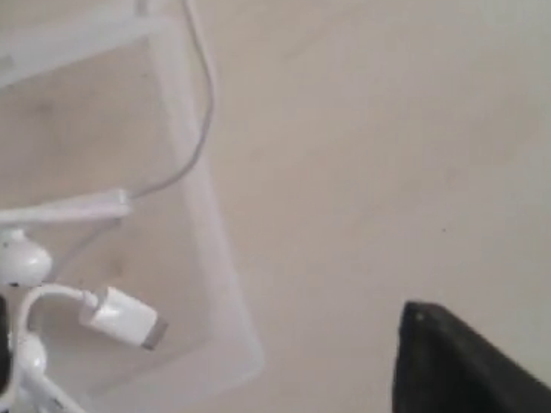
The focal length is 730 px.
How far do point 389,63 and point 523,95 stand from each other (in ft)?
0.152

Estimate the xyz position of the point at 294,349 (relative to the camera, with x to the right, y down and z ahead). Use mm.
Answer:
(5, 40, 211)

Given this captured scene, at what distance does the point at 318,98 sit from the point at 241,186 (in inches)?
1.14

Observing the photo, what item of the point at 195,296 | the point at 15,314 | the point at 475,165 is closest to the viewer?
the point at 15,314

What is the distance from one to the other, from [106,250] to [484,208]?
112mm

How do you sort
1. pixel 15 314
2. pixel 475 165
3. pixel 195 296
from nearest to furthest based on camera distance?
pixel 15 314 < pixel 195 296 < pixel 475 165

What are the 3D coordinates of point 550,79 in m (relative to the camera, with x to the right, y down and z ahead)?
(0.076, -0.036, 0.212)

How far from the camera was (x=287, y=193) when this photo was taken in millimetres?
189

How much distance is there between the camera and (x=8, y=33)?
143 millimetres

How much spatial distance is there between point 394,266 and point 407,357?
9.5cm

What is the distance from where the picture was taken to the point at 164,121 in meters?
0.165

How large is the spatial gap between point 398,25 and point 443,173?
46mm

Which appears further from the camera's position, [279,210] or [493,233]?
[493,233]

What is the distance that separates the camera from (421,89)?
19.4 cm

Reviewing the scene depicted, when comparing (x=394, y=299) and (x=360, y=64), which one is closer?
(x=360, y=64)

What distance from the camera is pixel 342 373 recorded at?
22.2cm

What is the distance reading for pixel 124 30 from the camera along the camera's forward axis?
0.502 ft

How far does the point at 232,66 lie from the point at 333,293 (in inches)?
2.92

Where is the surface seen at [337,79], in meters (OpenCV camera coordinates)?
(0.015, -0.032, 0.182)

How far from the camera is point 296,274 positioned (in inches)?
7.88

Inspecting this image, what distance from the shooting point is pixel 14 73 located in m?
0.146

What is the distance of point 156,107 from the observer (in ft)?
0.535
